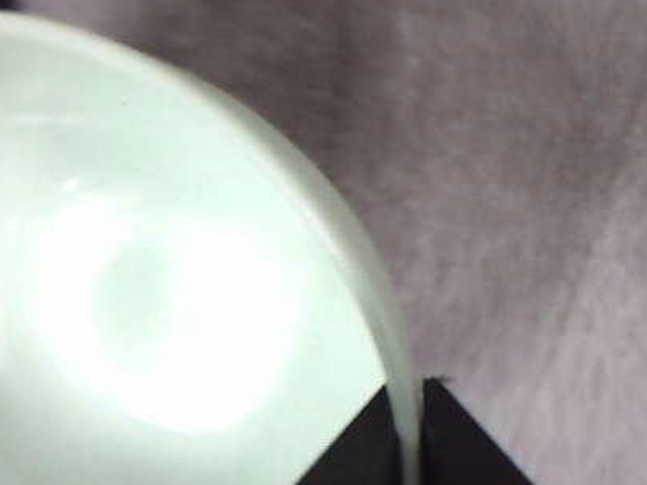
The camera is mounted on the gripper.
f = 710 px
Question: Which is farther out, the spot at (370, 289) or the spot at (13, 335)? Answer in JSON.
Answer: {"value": "spot at (13, 335)"}

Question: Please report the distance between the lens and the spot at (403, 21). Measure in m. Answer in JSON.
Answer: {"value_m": 0.174}

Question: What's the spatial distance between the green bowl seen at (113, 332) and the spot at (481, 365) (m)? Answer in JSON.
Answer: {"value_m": 0.088}

